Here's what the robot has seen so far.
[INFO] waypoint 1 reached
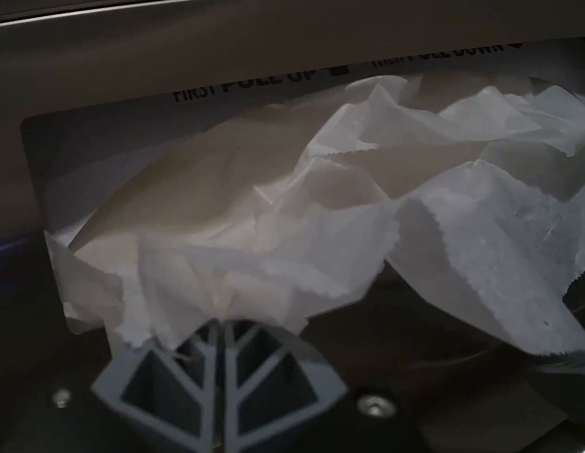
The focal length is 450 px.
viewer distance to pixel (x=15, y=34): 4.9 inches
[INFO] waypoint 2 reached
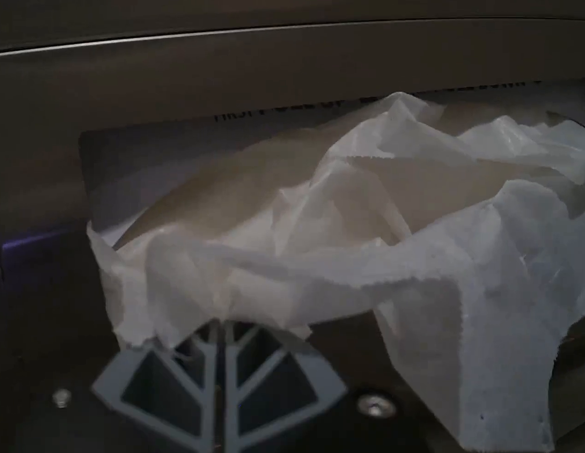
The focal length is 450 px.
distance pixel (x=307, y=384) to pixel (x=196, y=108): 4.6 inches
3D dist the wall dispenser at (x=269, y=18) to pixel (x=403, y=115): 2.8 inches
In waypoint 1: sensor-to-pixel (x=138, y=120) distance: 6.1 inches
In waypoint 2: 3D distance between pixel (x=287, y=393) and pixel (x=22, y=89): 5.3 inches
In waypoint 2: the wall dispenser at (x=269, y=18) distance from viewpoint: 6.8 inches
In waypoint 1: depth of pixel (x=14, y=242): 5.2 inches
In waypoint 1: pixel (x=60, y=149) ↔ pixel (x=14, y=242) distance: 1.4 inches
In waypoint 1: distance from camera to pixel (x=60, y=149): 5.7 inches
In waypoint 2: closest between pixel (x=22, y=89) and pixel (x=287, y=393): pixel (x=287, y=393)
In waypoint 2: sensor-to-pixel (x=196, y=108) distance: 6.5 inches
